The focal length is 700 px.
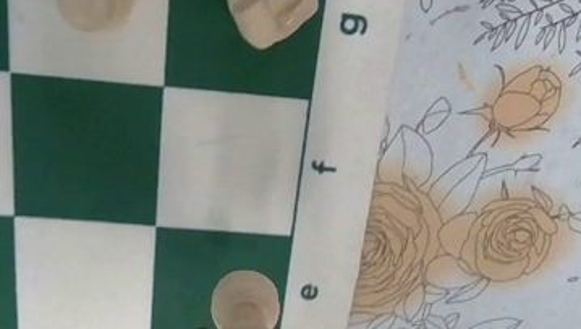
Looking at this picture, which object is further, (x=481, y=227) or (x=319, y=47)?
(x=481, y=227)

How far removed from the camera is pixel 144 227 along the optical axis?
184 mm

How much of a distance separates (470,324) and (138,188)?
0.349 feet

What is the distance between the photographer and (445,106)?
18.9 cm

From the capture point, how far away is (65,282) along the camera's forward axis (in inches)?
7.30

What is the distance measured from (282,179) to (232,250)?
2.4 cm

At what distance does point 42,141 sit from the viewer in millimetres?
174

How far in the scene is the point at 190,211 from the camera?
0.185m

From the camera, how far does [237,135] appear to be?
181mm

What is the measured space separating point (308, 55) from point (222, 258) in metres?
0.058

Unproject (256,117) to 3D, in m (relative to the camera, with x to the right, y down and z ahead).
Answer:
(-0.009, -0.011, 0.181)

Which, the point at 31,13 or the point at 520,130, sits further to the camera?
the point at 520,130

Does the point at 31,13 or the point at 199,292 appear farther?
the point at 199,292

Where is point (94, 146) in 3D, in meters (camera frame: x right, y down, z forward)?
(-0.050, -0.004, 0.176)

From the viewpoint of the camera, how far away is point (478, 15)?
0.601 ft

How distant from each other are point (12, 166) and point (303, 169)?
75 mm

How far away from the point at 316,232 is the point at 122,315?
5.9cm

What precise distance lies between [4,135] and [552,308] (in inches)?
6.44

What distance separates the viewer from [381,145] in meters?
0.189

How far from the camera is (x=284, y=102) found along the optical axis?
181mm

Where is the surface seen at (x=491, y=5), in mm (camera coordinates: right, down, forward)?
(49, -39, 183)
